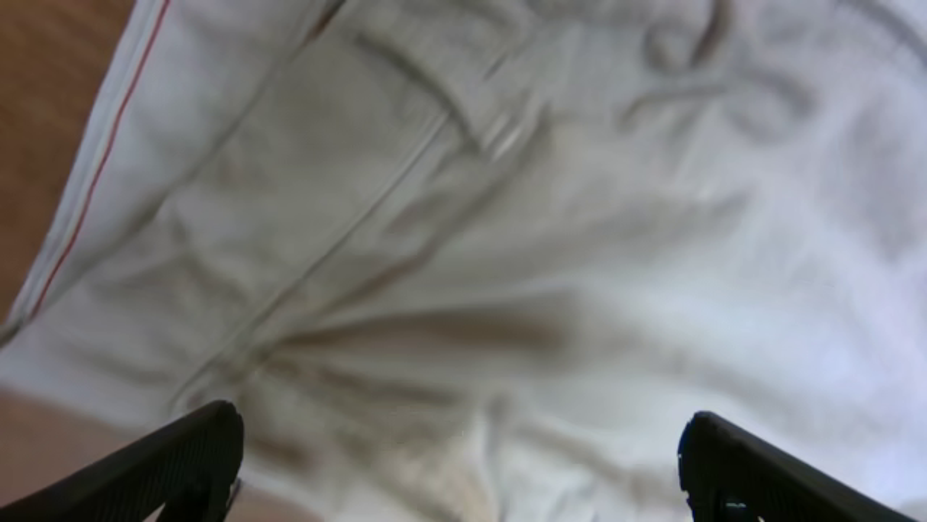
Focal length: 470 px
Operator: How far is it, along the gripper's heading, from the fingertips to the cloth at (542, 229)?
Robot: Around 0.072 m forward.
Operator: If I want the fingers aimed exactly at the cloth at (542, 229), how do I shift them without going forward?
Robot: Shift 0.026 m to the right and 0.014 m up.
